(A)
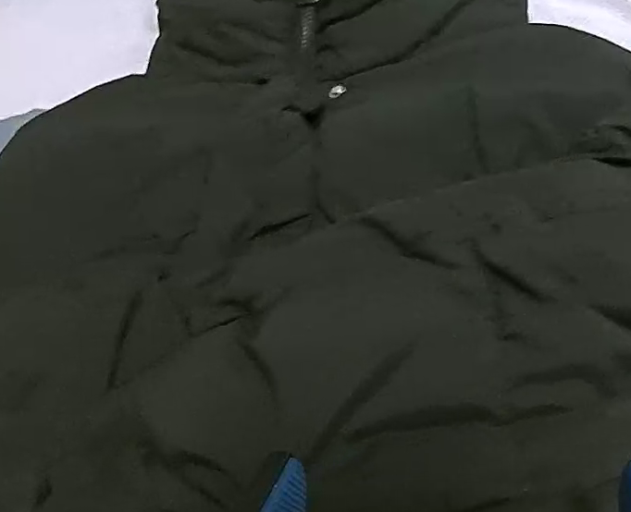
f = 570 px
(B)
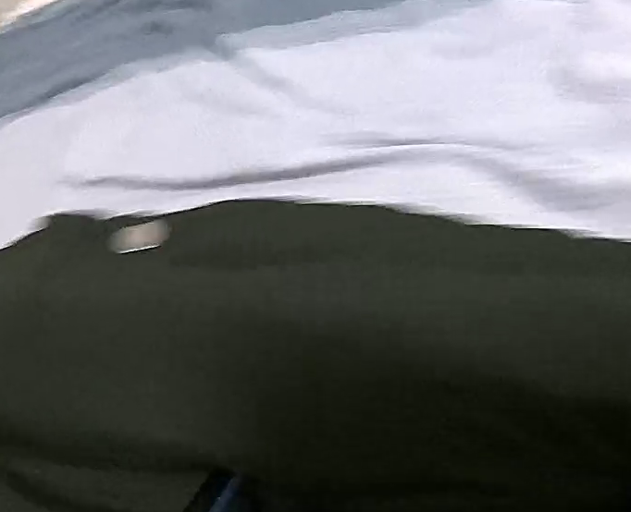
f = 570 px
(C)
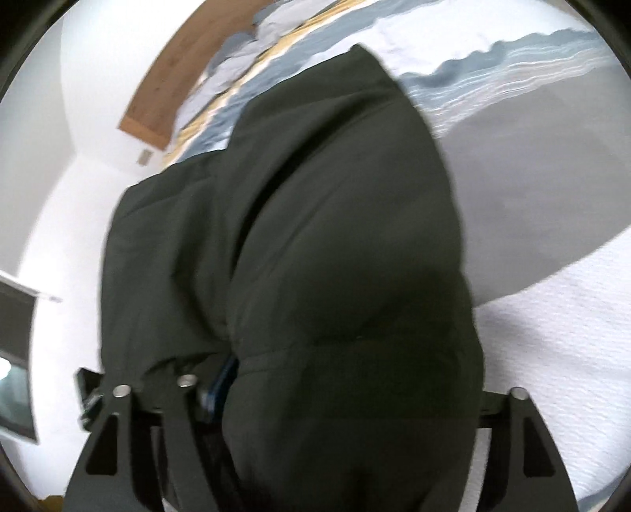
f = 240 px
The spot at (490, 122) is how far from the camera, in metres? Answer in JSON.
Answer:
{"result_m": 0.14}
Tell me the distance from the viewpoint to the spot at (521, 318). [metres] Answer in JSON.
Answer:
{"result_m": 0.10}
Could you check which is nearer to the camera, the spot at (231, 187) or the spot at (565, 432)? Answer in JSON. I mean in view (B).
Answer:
{"result": "spot at (565, 432)"}
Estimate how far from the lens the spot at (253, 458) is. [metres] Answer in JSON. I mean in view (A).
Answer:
{"result_m": 0.18}
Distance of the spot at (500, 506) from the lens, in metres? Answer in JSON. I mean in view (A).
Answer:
{"result_m": 0.14}
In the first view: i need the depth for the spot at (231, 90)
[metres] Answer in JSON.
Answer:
{"result_m": 0.35}
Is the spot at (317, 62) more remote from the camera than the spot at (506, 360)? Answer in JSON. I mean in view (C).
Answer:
{"result": true}
